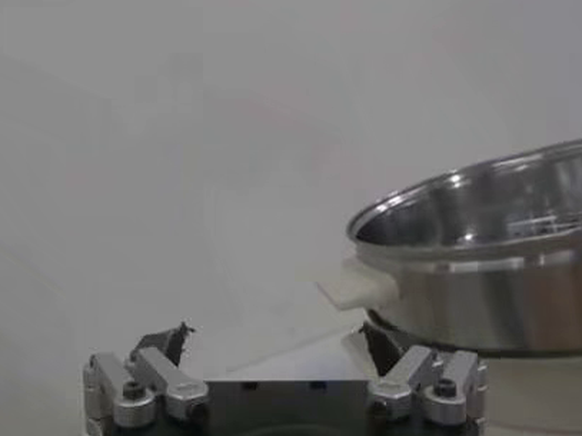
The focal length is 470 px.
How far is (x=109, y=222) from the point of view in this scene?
0.640 metres

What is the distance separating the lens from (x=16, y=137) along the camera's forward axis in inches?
23.41

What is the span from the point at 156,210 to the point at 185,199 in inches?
1.71

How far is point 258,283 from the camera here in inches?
27.84

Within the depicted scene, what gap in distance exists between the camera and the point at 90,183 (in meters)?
0.626

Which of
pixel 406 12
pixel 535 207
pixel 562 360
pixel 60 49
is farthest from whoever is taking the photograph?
pixel 406 12

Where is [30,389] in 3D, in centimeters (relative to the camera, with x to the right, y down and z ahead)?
(-37.9, 25.0, 64.7)

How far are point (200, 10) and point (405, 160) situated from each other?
368mm

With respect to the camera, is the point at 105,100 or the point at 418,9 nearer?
the point at 105,100

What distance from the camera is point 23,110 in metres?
0.592

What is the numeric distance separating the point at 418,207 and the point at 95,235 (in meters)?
0.429

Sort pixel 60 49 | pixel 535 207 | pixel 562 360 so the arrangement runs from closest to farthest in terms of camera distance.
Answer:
pixel 562 360, pixel 535 207, pixel 60 49

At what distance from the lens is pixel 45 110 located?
599mm

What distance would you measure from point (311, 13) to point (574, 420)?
0.570 m

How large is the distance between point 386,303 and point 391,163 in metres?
0.410

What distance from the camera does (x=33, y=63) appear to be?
58.8 cm

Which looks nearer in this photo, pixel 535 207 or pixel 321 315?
pixel 535 207

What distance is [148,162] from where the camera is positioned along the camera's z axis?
2.103 feet

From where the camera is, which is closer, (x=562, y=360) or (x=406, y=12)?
(x=562, y=360)

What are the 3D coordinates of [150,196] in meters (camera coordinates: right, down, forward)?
(-0.198, -0.030, 0.649)

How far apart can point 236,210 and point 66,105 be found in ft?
0.892

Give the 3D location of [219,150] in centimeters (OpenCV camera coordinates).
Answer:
(-10.3, -9.5, 66.4)

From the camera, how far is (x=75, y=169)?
24.35 inches
